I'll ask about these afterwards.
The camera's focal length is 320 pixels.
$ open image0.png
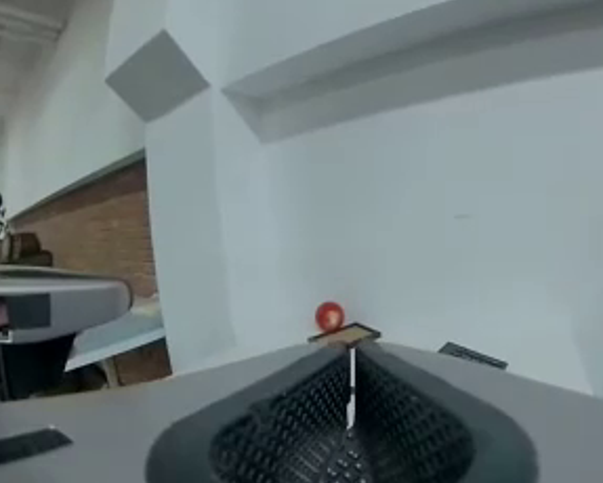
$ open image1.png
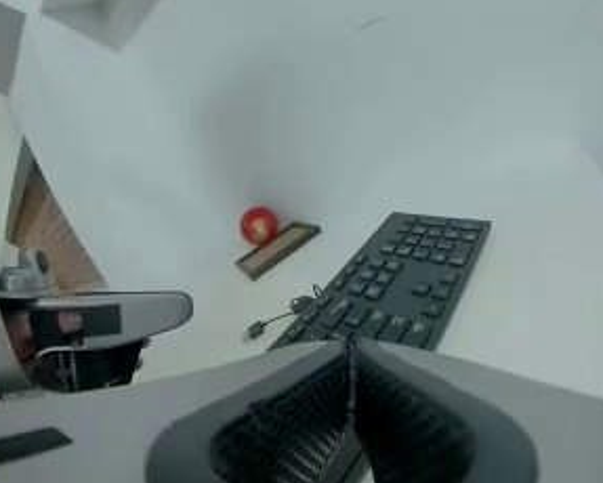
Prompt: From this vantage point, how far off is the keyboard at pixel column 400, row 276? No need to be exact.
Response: About 29 cm.

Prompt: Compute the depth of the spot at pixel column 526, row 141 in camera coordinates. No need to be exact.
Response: About 37 cm.

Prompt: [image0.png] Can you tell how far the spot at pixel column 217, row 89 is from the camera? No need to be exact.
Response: About 88 cm.

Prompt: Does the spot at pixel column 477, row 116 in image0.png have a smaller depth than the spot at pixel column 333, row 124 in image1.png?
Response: No.

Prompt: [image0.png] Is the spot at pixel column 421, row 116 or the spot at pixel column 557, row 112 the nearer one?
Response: The spot at pixel column 557, row 112.

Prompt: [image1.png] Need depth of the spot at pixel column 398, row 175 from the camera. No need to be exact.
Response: About 50 cm.

